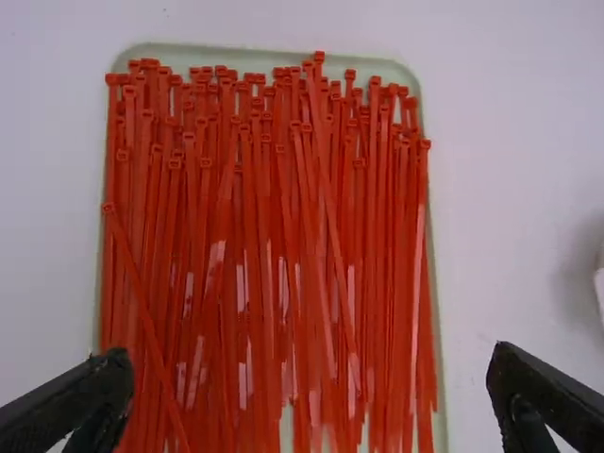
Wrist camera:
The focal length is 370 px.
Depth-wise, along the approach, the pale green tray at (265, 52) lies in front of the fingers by 29 centimeters.
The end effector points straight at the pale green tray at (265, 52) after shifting 4 centimeters left and 7 centimeters up.
